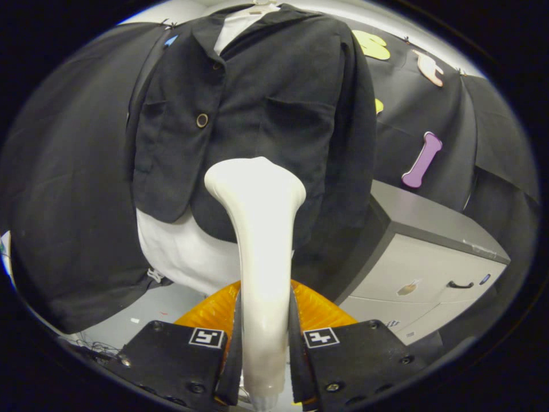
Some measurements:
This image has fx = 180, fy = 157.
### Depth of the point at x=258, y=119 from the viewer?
approximately 21.7 cm

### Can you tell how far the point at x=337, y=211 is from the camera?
approximately 28.4 cm

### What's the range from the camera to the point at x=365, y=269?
approximately 23.4 cm

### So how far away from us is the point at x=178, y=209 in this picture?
approximately 26.5 cm

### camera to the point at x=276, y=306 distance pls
approximately 10.0 cm

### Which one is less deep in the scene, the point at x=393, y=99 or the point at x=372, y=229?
the point at x=372, y=229

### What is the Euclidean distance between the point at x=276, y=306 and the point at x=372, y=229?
approximately 19.6 cm

